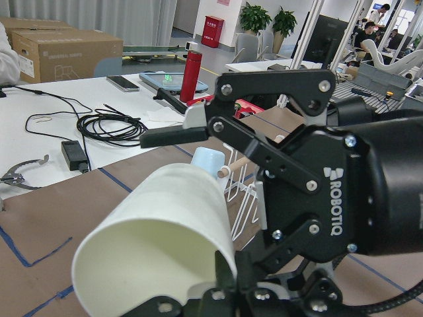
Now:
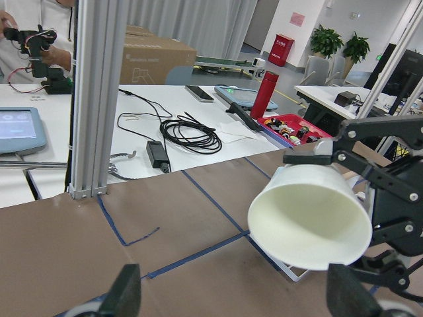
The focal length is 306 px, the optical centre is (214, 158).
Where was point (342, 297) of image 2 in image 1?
on the gripper
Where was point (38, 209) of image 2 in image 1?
out of view
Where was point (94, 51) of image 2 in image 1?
out of view
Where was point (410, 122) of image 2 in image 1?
moved
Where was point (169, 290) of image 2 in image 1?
out of view
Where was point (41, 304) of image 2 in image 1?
out of view
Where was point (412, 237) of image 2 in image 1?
moved
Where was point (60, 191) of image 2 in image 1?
out of view
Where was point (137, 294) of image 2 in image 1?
on the gripper
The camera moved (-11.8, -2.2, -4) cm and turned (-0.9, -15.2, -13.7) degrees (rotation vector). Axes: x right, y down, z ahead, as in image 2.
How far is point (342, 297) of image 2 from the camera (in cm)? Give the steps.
Match in image 1: it moves with the camera, so can't triangulate
Depth by eye ≈ 13.0 cm
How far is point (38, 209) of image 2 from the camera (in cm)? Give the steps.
Match in image 1: out of view, so can't triangulate
Depth by eye ≈ 50.5 cm
